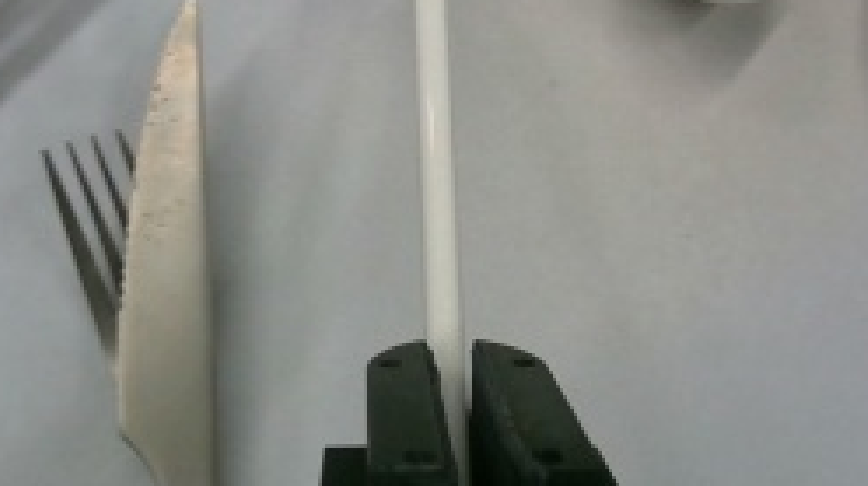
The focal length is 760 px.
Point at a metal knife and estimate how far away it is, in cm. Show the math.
Position in the image: (169, 267)
Edges: (118, 321), (212, 316)
Apparent size = sqrt((212 - 118)^2 + (321 - 316)^2) = 94 px
Actual size: about 2.0 cm
Distance = focal length * actual size / apparent size = 760 * 2.0 / 94 = 16.2 cm
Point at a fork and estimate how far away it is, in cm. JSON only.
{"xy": [89, 274], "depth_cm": 18.2}
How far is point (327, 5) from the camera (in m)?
0.196
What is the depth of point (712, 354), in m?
0.190
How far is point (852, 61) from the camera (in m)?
0.203
